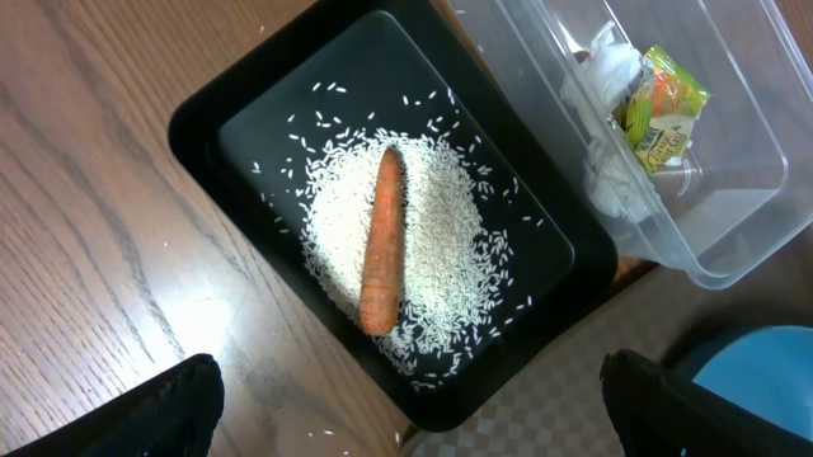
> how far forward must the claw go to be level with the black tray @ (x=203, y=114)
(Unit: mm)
The black tray @ (x=203, y=114) is 197 mm ahead.
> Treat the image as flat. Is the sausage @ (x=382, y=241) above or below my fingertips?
In the image, the sausage @ (x=382, y=241) is above the fingertips.
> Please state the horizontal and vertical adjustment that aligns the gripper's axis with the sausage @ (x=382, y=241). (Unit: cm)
The in-plane displacement from the gripper axis to the sausage @ (x=382, y=241) amounts to 1.8 cm to the left and 5.9 cm down.
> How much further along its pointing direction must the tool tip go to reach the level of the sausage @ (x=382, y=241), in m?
About 0.178 m along the axis.
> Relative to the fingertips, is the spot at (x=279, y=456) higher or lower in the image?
The spot at (x=279, y=456) is lower in the image.
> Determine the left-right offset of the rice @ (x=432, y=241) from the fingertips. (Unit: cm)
Approximately 1.7 cm to the right.
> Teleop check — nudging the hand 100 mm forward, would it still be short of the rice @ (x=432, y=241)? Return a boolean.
true
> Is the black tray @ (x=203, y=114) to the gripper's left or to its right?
It's left for the black tray @ (x=203, y=114).
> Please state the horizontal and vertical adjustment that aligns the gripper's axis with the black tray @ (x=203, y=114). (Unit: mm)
Move the gripper 131 mm to the left and 22 mm up.
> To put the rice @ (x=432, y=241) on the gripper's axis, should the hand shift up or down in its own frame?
In the end effector's frame, the vertical direction toward the rice @ (x=432, y=241) is down.
